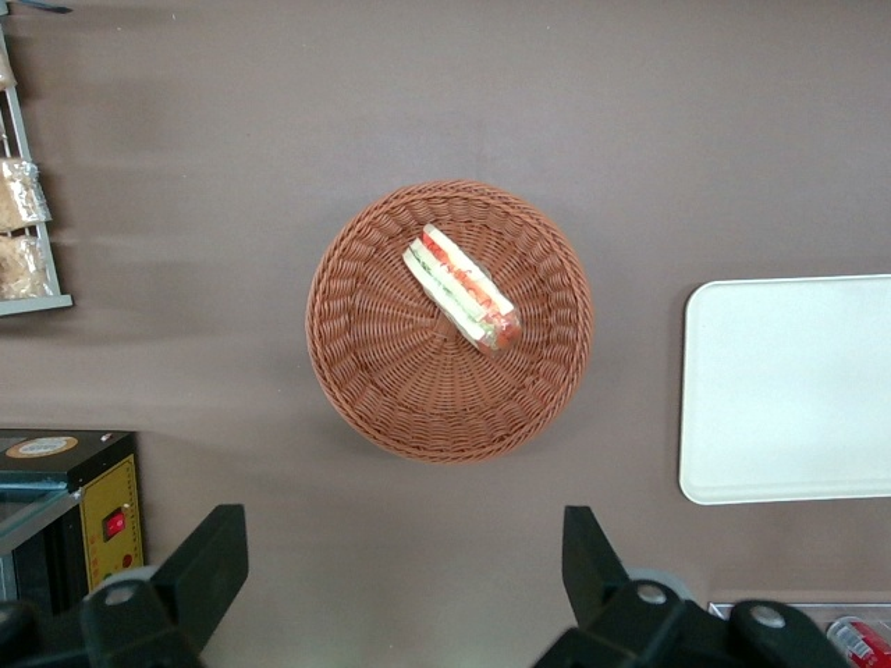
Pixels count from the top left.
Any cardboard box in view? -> no
Point to the basket, then give the depth in mm. -> [376, 376], 602 millimetres
